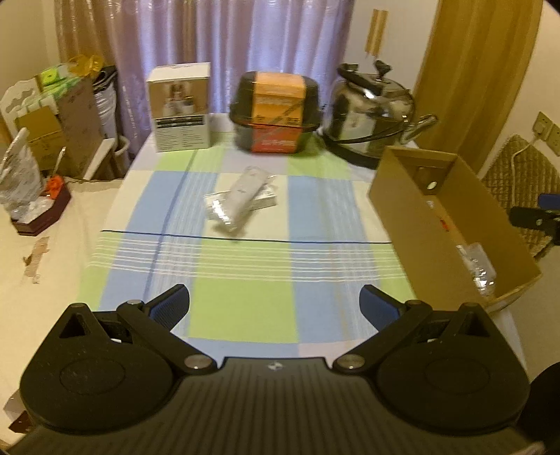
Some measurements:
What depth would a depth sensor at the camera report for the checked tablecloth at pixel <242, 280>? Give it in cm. 37.4 cm
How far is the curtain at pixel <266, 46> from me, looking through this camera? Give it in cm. 123.8 cm
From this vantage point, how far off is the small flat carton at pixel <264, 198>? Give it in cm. 45.9 cm
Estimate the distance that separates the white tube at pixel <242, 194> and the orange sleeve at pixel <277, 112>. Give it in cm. 19.5 cm
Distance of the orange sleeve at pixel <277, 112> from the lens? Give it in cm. 49.3 cm
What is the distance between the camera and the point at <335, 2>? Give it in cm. 100.0 cm
